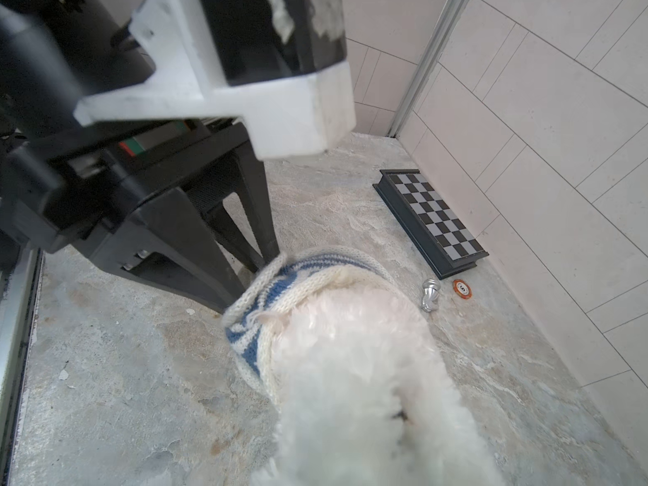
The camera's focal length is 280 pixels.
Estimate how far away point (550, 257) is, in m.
0.545
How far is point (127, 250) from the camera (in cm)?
12.0
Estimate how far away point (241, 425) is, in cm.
27.8
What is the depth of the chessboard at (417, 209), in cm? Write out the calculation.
True size ≈ 25.5 cm
Edge pixels: (385, 170), (466, 269)
Size in pixels = √((466 - 385)² + (269 - 170)²) = 128 px
Depth = focal length · true size / size in pixels = 280 · 25.5 / 128 = 55.8 cm
